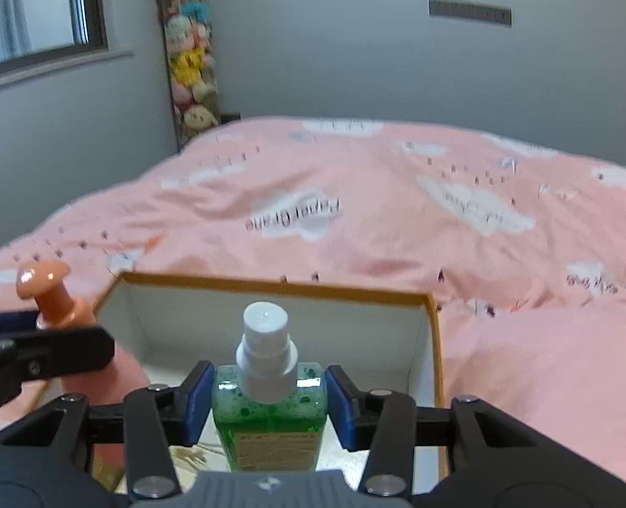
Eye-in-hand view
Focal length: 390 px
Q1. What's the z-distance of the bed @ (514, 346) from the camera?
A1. Around 318 mm

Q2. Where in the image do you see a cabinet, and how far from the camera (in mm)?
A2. Can't see any cabinet

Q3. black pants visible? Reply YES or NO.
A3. NO

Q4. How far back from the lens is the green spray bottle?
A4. Around 115 mm

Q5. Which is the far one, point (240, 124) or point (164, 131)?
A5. Point (164, 131)

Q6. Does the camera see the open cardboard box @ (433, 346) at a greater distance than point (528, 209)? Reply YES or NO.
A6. NO

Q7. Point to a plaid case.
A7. No plaid case in view

